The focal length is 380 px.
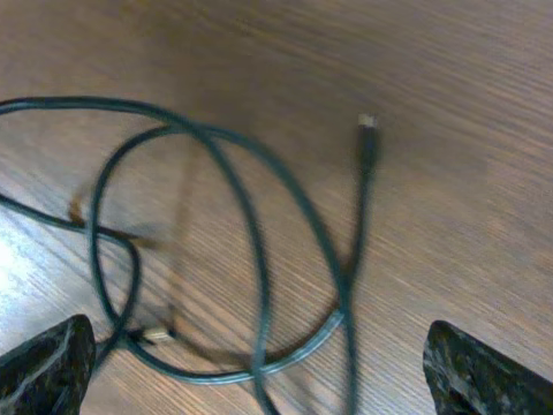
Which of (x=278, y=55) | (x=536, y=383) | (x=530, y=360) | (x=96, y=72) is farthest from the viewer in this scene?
(x=96, y=72)

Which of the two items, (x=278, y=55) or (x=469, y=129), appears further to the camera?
(x=278, y=55)

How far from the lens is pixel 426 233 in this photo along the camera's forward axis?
0.628 feet

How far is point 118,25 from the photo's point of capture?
243mm

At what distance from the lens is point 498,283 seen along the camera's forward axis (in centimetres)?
18.3

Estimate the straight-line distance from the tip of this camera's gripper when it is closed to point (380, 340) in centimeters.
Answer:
11.4

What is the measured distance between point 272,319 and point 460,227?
0.107 meters

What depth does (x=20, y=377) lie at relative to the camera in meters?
0.064

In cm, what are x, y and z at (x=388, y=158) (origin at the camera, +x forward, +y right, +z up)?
(20.0, 5.9, 2.6)

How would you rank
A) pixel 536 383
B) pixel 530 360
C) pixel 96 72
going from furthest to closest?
1. pixel 96 72
2. pixel 530 360
3. pixel 536 383

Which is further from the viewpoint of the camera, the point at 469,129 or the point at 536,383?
the point at 469,129

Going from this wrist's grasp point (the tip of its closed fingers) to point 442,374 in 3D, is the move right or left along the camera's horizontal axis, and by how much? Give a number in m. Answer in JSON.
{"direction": "right", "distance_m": 0.043}

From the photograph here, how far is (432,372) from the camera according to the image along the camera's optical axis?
9.4 centimetres

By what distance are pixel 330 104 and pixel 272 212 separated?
0.224 ft

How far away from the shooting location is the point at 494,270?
0.602ft

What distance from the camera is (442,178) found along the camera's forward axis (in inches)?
7.62

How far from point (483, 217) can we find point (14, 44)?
322mm

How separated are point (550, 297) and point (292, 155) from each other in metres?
0.143

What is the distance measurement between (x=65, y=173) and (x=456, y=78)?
0.784ft

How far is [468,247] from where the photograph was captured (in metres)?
0.187

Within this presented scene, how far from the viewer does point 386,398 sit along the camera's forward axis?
185mm

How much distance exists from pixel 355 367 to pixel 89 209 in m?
0.180

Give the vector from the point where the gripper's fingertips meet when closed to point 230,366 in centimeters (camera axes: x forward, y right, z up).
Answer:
(10.6, -2.1, -5.1)

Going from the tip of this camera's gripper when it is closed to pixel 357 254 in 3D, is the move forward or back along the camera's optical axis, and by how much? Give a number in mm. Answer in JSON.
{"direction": "forward", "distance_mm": 102}

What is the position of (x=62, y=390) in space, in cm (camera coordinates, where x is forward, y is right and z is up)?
(7.8, -4.6, -3.9)

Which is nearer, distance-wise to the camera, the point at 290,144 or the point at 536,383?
the point at 536,383

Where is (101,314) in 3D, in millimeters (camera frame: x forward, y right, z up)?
(219, -104, -64)
